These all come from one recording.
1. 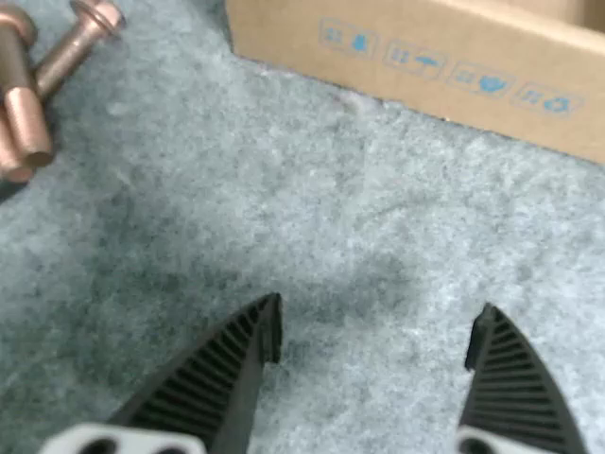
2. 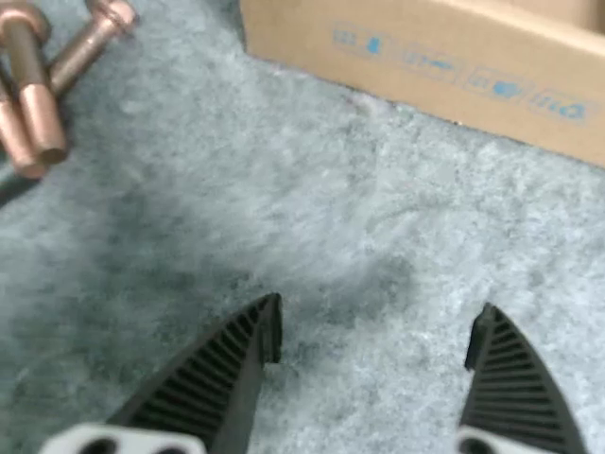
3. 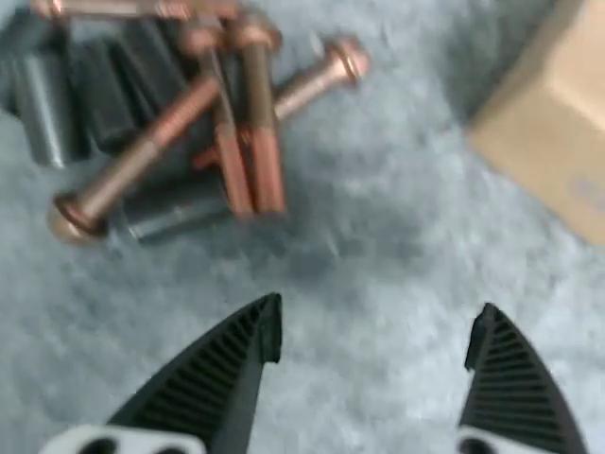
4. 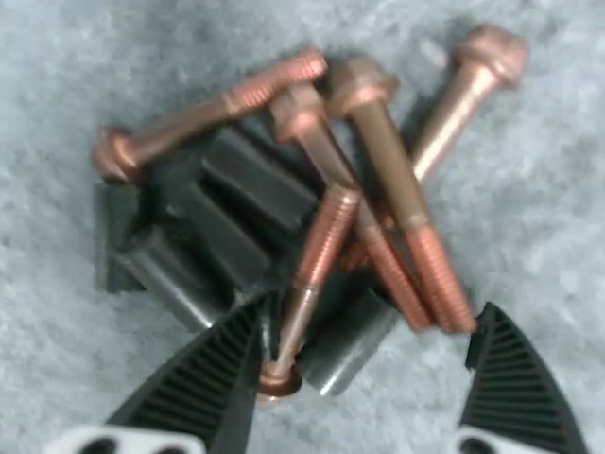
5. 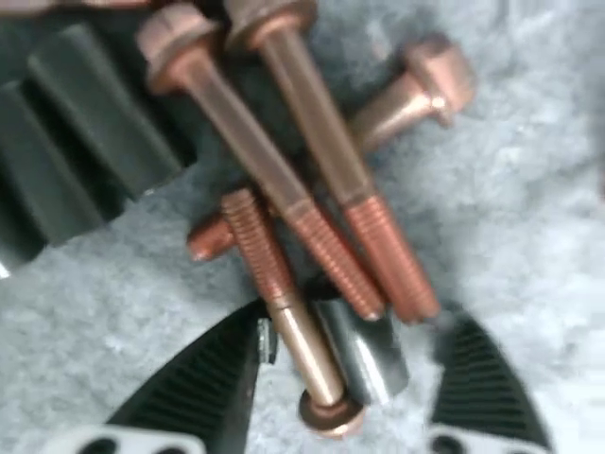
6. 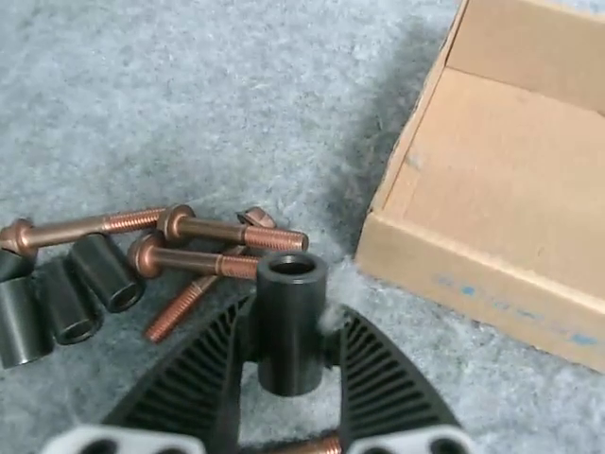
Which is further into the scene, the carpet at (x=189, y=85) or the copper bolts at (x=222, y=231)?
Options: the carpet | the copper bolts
the carpet
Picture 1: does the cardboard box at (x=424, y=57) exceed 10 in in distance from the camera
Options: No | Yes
No
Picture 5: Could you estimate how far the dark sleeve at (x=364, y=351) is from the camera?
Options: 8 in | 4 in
4 in
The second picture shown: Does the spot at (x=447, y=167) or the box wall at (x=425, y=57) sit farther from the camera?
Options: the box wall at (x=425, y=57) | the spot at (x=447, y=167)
the spot at (x=447, y=167)
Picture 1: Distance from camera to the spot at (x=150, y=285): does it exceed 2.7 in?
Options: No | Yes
Yes
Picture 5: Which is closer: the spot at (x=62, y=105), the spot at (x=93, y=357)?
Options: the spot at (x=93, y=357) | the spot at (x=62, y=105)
the spot at (x=62, y=105)
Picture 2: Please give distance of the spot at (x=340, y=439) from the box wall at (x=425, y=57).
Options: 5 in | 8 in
5 in
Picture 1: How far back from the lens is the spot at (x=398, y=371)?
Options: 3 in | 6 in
6 in
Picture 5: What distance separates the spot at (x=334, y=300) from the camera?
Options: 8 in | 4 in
4 in
